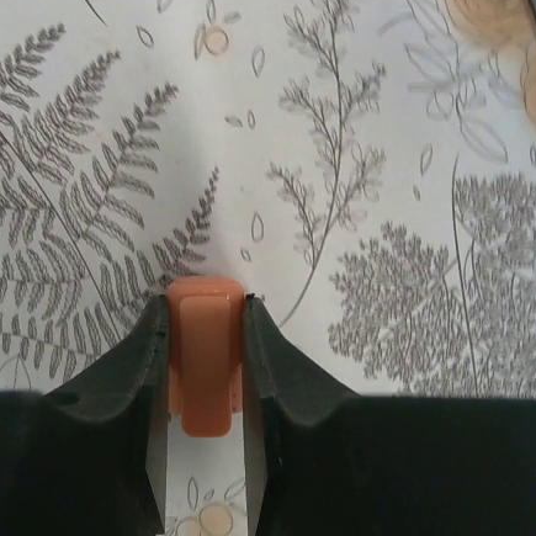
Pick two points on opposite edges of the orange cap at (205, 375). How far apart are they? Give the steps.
Physical span ≈ 4.7 cm
Opposite edges: (205, 276), (205, 436)
Apparent span = 436 − 276 = 160 px
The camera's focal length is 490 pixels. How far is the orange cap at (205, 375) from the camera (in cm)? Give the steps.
Distance = focal length × physical span / apparent span = 490 × 4.7 / 160 = 14.4 cm
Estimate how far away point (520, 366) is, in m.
0.166
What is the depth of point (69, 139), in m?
0.147
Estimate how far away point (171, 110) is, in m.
0.148
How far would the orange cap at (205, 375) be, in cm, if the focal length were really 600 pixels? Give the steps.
Distance = focal length × physical span / apparent span = 600 × 4.7 / 160 = 17.6 cm
